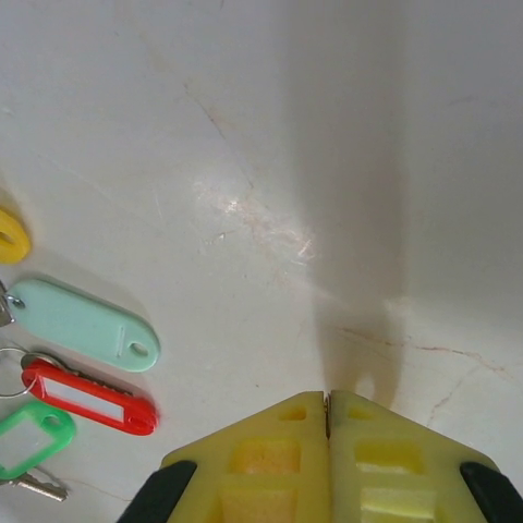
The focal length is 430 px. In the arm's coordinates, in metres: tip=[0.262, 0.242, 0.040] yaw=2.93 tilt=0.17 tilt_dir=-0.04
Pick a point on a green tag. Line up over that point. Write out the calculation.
Green tag: at (39, 429)
Spot straight below the gripper: (344, 338)
Offset right in the picture ≈ -0.115 m
Offset up in the picture ≈ -0.057 m
Picture right, in the arm's axes = (cos(yaw), sin(yaw)) = (cos(2.93), sin(2.93)) = (-0.978, 0.210)
Picture up, in the arm's axes = (-sin(yaw), cos(yaw)) = (-0.210, -0.978)
Move = offset right * picture right + offset up * picture up = -0.115 * (-0.978, 0.210) + (-0.057) * (-0.210, -0.978) = (0.124, 0.032) m
Target = tip + move = (0.262, 0.242) + (0.124, 0.032) = (0.386, 0.274) m
Distance to move = sqrt(0.124^2 + 0.032^2) = 0.128 m
Lined up before moving (within 0.02 m)? 0.128 >= 0.02, so no
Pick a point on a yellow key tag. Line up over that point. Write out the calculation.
Yellow key tag: at (1, 236)
Spot straight below the gripper: (344, 338)
Offset right in the picture ≈ -0.098 m
Offset up in the picture ≈ 0.024 m
Picture right, in the arm's axes = (cos(yaw), sin(yaw)) = (cos(2.93), sin(2.93)) = (-0.978, 0.210)
Picture up, in the arm's axes = (-sin(yaw), cos(yaw)) = (-0.210, -0.978)
Move = offset right * picture right + offset up * picture up = -0.098 * (-0.978, 0.210) + 0.024 * (-0.210, -0.978) = (0.091, -0.044) m
Target = tip + move = (0.262, 0.242) + (0.091, -0.044) = (0.353, 0.198) m
Distance to move = sqrt(0.091^2 + (-0.044)^2) = 0.101 m
Lined up before moving (within 0.02 m)? 0.101 >= 0.02, so no
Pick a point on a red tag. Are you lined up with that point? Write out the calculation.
Red tag: at (59, 387)
Spot straight below the gripper: (344, 338)
Offset right in the picture ≈ -0.096 m
Offset up in the picture ≈ -0.032 m
Picture right, in the arm's axes = (cos(yaw), sin(yaw)) = (cos(2.93), sin(2.93)) = (-0.978, 0.210)
Picture up, in the arm's axes = (-sin(yaw), cos(yaw)) = (-0.210, -0.978)
Move = offset right * picture right + offset up * picture up = -0.096 * (-0.978, 0.210) + (-0.032) * (-0.210, -0.978) = (0.101, 0.011) m
Target = tip + move = (0.262, 0.242) + (0.101, 0.011) = (0.363, 0.253) m
Distance to move = sqrt(0.101^2 + 0.011^2) = 0.102 m
Lined up (within 0.02 m)? 0.102 >= 0.02, so no
